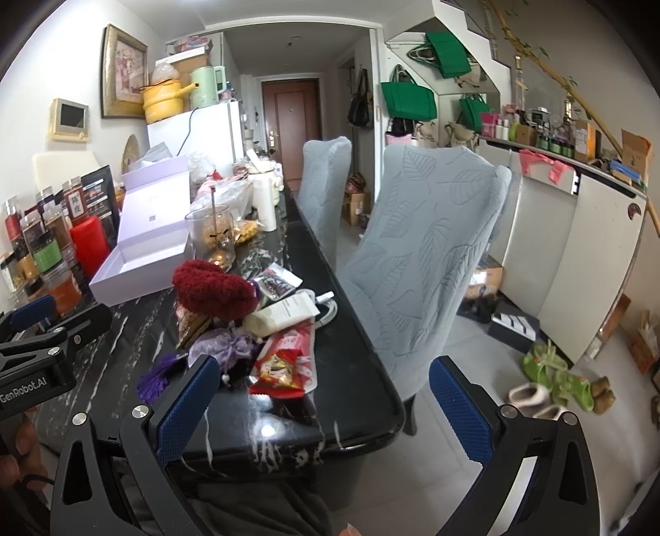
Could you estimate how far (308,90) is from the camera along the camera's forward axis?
321.8 centimetres

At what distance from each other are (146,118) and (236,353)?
1.41 m

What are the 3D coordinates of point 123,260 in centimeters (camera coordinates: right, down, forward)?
(-52.8, -5.5, 51.3)

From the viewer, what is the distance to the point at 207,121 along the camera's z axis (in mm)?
994

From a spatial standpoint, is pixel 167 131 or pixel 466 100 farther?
pixel 466 100

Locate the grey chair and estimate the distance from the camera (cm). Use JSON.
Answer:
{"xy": [425, 256], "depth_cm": 51.1}

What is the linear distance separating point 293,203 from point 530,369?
1.33 m

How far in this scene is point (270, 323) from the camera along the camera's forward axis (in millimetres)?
284

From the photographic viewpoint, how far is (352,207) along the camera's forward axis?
2491mm

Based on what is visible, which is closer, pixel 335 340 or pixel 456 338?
pixel 335 340

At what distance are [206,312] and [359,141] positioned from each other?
2.75 m

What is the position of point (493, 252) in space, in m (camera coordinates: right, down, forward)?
(1.109, -0.188, 1.393)

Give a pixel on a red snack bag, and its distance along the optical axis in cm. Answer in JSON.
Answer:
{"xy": [284, 367], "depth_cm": 21.9}

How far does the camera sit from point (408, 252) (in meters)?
0.56

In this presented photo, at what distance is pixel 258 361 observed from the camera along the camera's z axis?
0.810 ft

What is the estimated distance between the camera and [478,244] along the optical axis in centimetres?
38.8

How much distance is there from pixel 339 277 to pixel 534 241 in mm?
1162

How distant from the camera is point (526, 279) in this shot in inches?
45.48

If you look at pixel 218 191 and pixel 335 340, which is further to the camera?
pixel 218 191
